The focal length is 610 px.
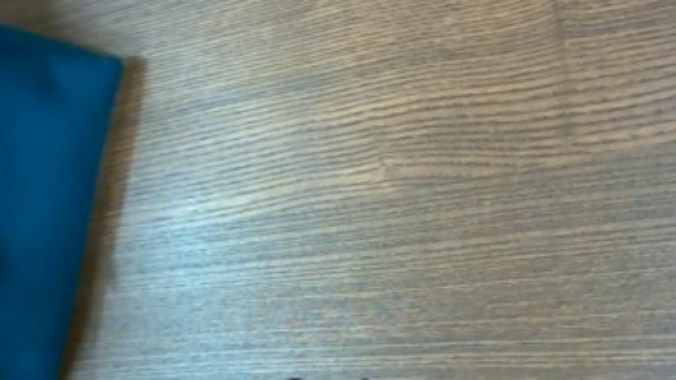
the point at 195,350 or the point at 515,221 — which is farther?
the point at 195,350

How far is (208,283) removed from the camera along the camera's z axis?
0.28 m

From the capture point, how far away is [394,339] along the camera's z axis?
0.26m

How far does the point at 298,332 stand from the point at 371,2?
145 mm

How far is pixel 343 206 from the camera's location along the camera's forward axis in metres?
0.26

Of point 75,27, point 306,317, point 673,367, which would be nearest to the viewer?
point 673,367

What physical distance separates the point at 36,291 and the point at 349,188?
6.07 inches

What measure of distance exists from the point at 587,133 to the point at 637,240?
0.04 metres

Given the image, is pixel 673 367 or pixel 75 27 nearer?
pixel 673 367

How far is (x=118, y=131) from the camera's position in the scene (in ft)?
0.94

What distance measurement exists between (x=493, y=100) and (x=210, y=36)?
0.13 m

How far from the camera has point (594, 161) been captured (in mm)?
232

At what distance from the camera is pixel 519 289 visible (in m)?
0.24

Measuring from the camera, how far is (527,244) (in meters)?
0.24

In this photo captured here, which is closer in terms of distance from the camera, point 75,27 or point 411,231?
point 411,231

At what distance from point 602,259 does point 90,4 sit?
25.4cm

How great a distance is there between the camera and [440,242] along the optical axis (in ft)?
0.82

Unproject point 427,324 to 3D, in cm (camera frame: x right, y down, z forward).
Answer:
(3.7, 5.6, 25.2)

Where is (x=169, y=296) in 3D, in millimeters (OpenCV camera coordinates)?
(-79, 50, 284)

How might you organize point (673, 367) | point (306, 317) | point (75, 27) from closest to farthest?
point (673, 367)
point (306, 317)
point (75, 27)

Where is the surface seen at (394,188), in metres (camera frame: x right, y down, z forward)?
(0.023, -0.001, 0.253)

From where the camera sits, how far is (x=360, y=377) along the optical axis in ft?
0.85

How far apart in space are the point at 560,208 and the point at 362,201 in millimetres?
79
